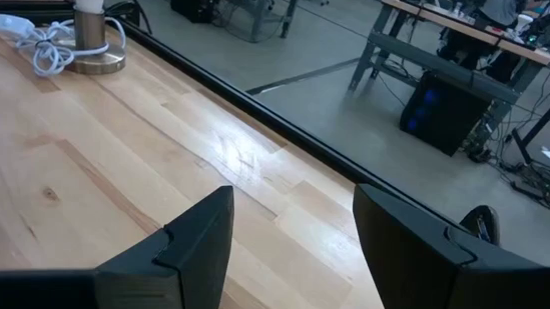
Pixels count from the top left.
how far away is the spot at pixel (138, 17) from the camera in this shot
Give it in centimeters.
65.7 centimeters
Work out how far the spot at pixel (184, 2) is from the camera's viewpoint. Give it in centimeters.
327.0 centimeters
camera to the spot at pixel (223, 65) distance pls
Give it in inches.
104.8 inches
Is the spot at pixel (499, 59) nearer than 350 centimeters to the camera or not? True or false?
true
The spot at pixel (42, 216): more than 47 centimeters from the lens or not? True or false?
false
